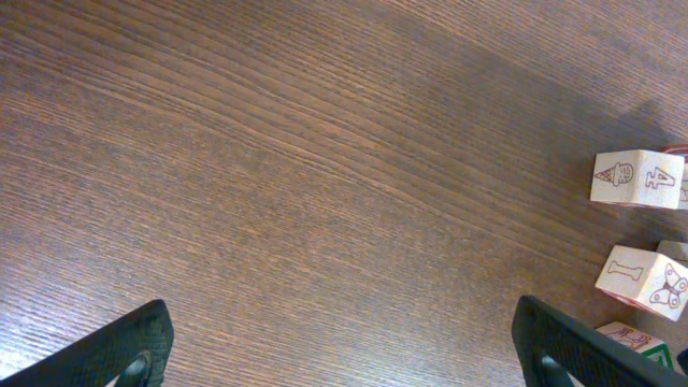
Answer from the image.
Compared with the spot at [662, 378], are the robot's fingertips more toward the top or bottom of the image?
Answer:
top
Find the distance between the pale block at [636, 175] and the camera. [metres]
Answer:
0.192
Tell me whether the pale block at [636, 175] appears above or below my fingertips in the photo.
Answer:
above
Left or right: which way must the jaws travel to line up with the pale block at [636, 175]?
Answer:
right
